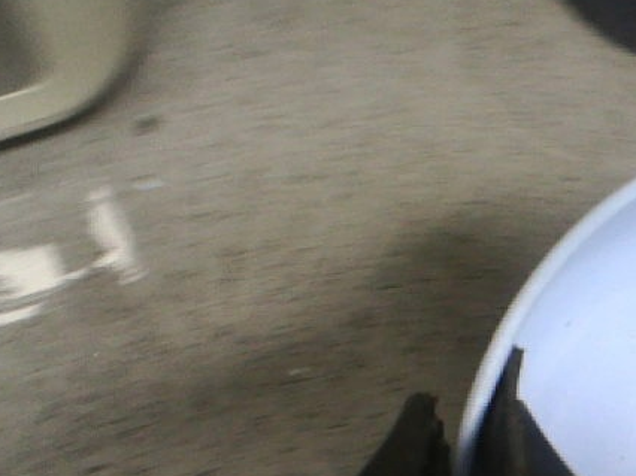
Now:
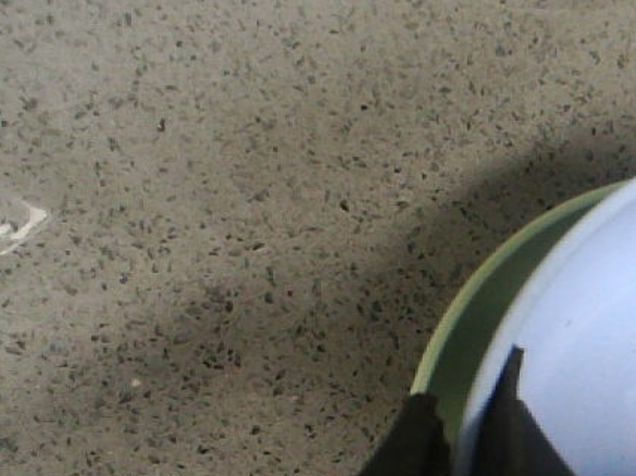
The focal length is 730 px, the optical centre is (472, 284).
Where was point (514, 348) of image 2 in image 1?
moved
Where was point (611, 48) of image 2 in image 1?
out of view
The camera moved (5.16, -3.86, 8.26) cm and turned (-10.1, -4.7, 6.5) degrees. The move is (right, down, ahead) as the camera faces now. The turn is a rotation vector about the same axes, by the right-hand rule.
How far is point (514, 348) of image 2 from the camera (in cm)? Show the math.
Same point in image 1: it moved, so can't triangulate
Depth by eye: about 12.8 cm
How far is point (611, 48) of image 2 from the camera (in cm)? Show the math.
Same point in image 1: out of view, so can't triangulate
Depth by eye: about 22.8 cm
